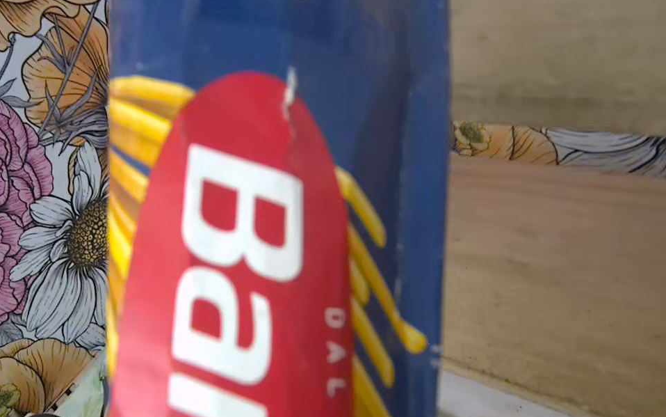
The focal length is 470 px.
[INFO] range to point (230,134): 6 cm
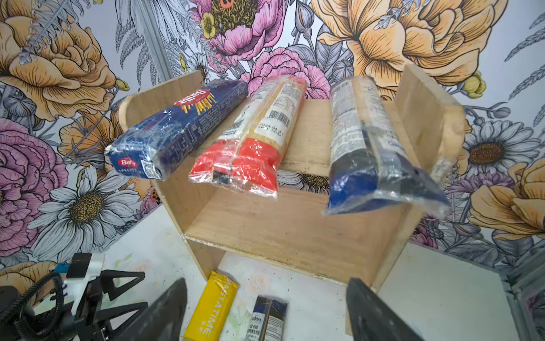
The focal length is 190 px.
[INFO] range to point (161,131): 21 cm
